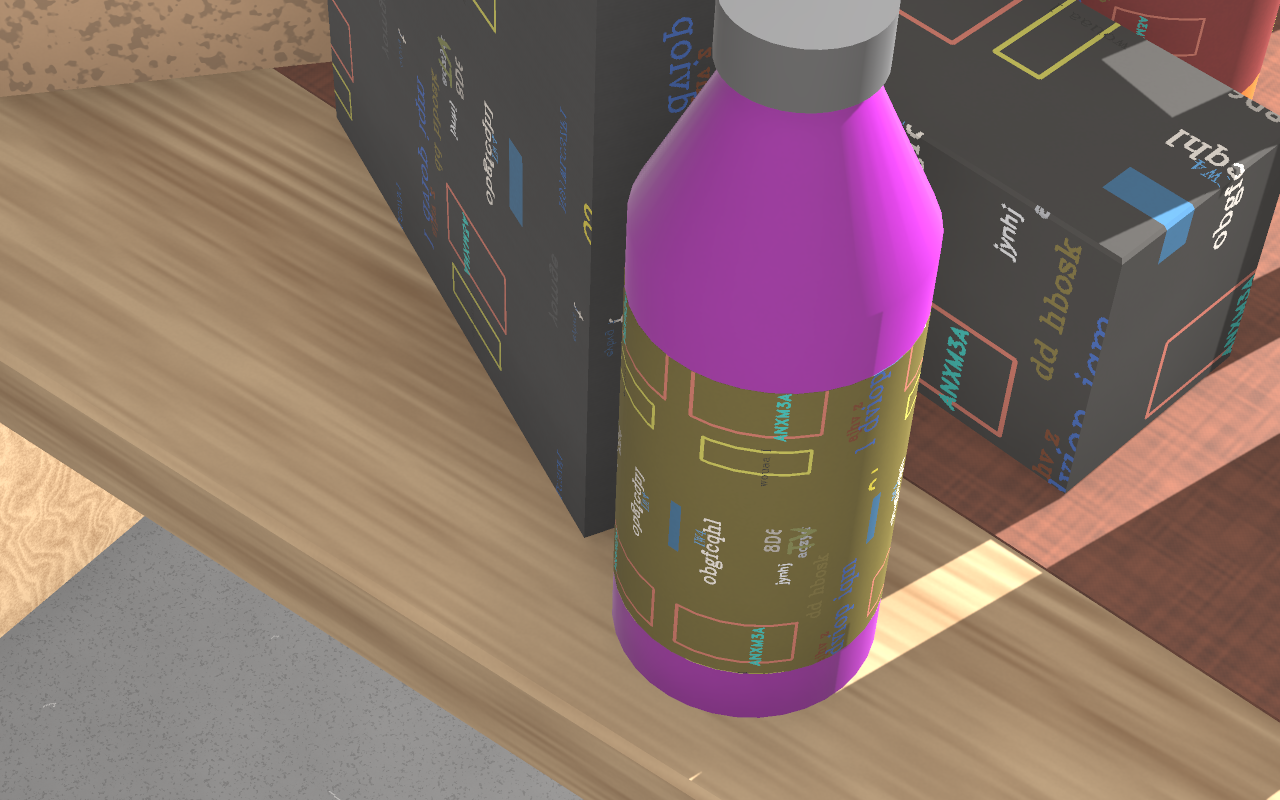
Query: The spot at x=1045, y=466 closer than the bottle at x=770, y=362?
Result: No
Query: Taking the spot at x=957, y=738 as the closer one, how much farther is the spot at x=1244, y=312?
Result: 3.5 inches
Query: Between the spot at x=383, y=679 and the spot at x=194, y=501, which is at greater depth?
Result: The spot at x=383, y=679
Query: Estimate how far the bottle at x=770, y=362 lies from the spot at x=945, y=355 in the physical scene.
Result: 5.2 inches
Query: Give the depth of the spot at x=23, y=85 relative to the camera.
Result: 23.7 inches
